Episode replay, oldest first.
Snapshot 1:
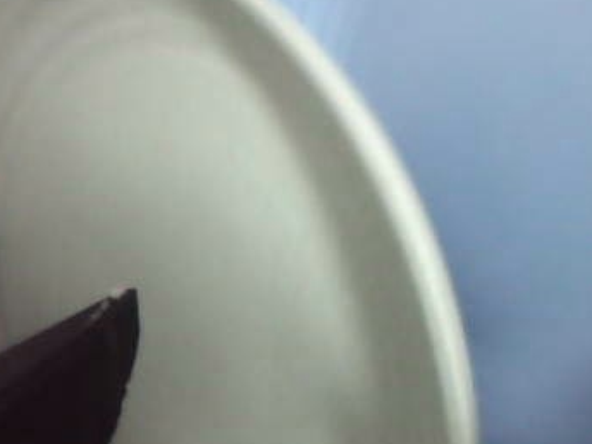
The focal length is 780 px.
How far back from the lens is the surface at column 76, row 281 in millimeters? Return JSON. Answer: {"result_mm": 223}
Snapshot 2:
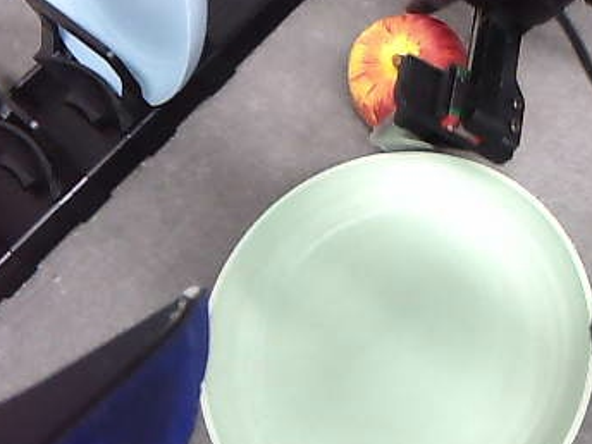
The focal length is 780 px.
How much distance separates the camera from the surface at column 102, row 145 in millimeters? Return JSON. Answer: {"result_mm": 517}
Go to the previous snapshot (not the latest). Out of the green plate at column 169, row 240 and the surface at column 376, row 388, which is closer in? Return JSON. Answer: {"result": "surface at column 376, row 388"}
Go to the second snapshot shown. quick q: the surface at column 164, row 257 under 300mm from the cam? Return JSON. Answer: {"result": false}
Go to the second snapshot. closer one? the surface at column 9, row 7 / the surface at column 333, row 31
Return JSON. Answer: {"result": "surface at column 333, row 31"}
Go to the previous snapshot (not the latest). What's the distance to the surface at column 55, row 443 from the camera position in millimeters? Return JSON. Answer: {"result_mm": 91}
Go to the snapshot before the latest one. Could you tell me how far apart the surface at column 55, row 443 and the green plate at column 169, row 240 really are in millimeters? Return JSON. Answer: {"result_mm": 107}
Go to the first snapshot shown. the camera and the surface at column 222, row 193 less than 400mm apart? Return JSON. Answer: {"result": true}
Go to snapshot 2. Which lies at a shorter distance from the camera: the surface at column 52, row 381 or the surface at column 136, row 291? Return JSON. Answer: {"result": "surface at column 52, row 381"}
